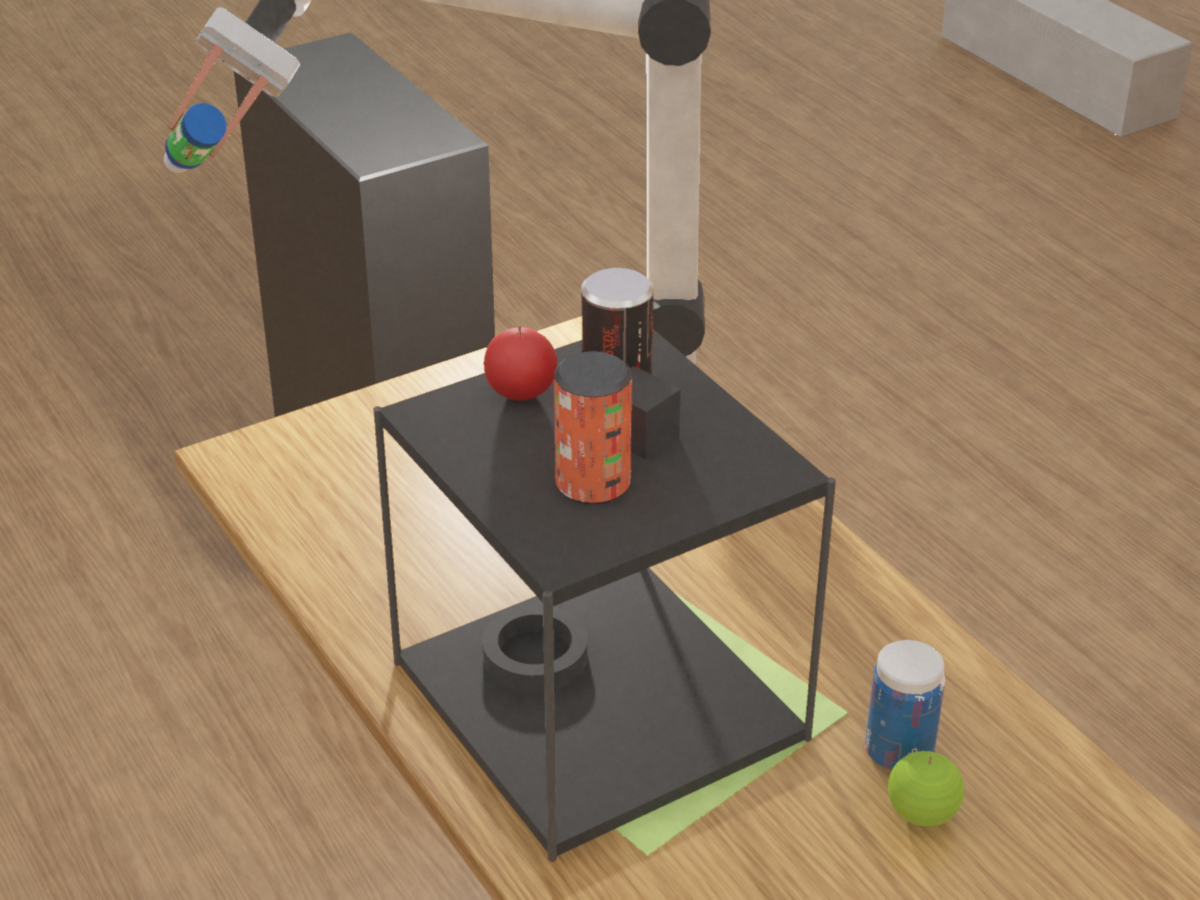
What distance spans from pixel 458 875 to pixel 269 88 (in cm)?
129.2

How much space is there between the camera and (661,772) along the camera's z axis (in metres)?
1.87

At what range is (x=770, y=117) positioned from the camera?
4.97 metres

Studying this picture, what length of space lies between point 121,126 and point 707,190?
149.9cm

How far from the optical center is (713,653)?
2.01 meters

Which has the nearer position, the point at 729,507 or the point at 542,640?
the point at 729,507

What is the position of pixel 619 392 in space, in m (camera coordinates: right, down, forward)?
(0.016, -0.049, 1.647)

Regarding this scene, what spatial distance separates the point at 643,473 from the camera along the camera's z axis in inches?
68.80

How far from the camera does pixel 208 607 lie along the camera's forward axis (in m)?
3.45

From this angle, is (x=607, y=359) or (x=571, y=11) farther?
(x=571, y=11)

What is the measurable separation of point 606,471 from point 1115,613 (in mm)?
1989

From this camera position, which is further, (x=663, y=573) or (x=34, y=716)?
(x=34, y=716)

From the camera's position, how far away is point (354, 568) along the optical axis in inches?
84.43

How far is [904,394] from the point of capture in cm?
398.0

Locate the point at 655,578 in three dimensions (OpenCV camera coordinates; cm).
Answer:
(6.0, 13.9, 210.4)

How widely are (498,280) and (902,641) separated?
2.57 meters

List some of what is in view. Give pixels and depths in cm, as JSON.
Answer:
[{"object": "can", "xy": [592, 427], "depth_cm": 165.7}, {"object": "bottle", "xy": [194, 137], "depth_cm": 211.0}]

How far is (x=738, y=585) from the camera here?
2.12m
